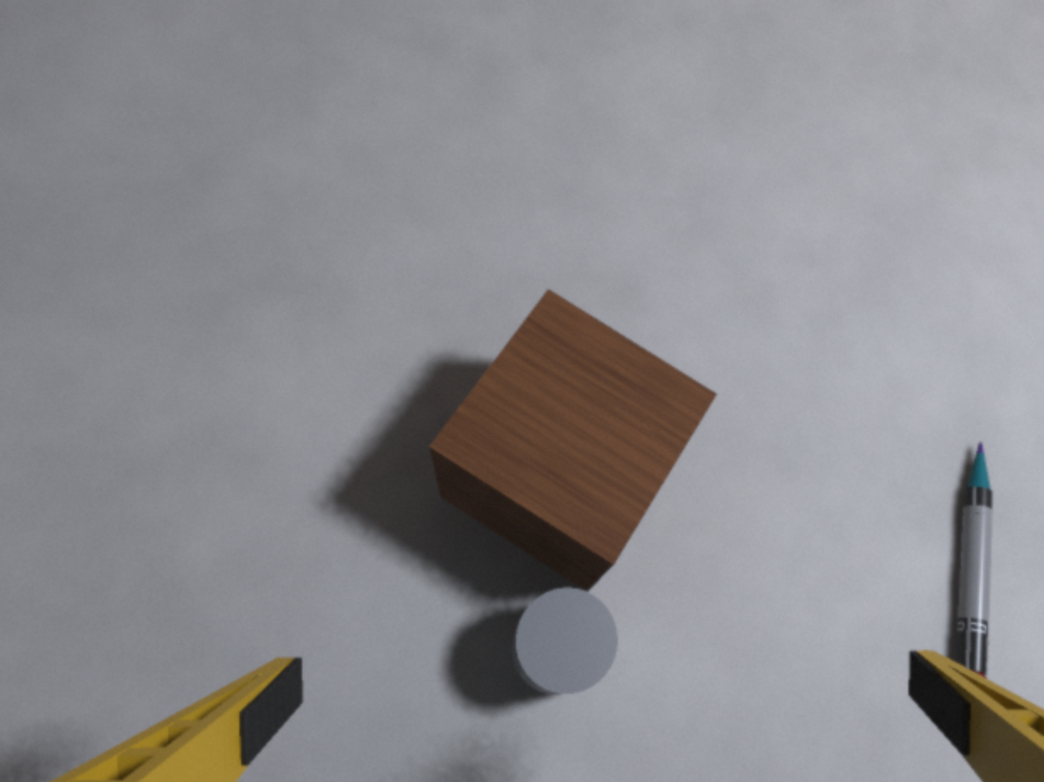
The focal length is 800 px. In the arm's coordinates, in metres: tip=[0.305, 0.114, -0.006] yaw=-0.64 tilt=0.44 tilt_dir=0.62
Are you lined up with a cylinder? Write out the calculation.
Cylinder: pixel (564, 642)
Going straight down, the gripper lands at: (564, 683)
Gap right in the picture: about -0.001 m
Gap up in the picture: about 0.011 m
Picture right, in the arm's axes = (cos(yaw), sin(yaw)) = (cos(-0.64), sin(-0.64)) = (0.802, -0.597)
Picture up, in the arm's axes = (-sin(yaw), cos(yaw)) = (0.597, 0.802)
Move = gap right * picture right + gap up * picture up = -0.001 * (0.802, -0.597) + 0.011 * (0.597, 0.802) = (0.006, 0.009) m
New position = tip + move = (0.305, 0.114) + (0.006, 0.009) = (0.311, 0.123) m
Distance to move = sqrt(0.006^2 + 0.009^2) = 0.011 m
Lined up (within 0.02 m)? 0.011 < 0.02, so yes
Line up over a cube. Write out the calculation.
Cube: pixel (567, 440)
Going straight down, the gripper lands at: (564, 683)
Gap right in the picture: about -0.002 m
Gap up in the picture: about 0.061 m
Picture right, in the arm's axes = (cos(yaw), sin(yaw)) = (cos(-0.64), sin(-0.64)) = (0.802, -0.597)
Picture up, in the arm's axes = (-sin(yaw), cos(yaw)) = (0.597, 0.802)
Move = gap right * picture right + gap up * picture up = -0.002 * (0.802, -0.597) + 0.061 * (0.597, 0.802) = (0.035, 0.050) m
New position = tip + move = (0.305, 0.114) + (0.035, 0.050) = (0.340, 0.164) m
Distance to move = sqrt(0.035^2 + 0.050^2) = 0.061 m
Lined up already (within 0.02 m)? 0.061 >= 0.02, so no
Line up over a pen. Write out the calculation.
Pen: pixel (975, 570)
Going straight down, the gripper lands at: (564, 683)
Gap right in the picture: about 0.140 m
Gap up in the picture: about 0.035 m
Picture right, in the arm's axes = (cos(yaw), sin(yaw)) = (cos(-0.64), sin(-0.64)) = (0.802, -0.597)
Picture up, in the arm's axes = (-sin(yaw), cos(yaw)) = (0.597, 0.802)
Move = gap right * picture right + gap up * picture up = 0.140 * (0.802, -0.597) + 0.035 * (0.597, 0.802) = (0.133, -0.056) m
New position = tip + move = (0.305, 0.114) + (0.133, -0.056) = (0.438, 0.058) m
Distance to move = sqrt(0.133^2 + (-0.056)^2) = 0.144 m
Lined up already (within 0.02 m)? 0.144 >= 0.02, so no
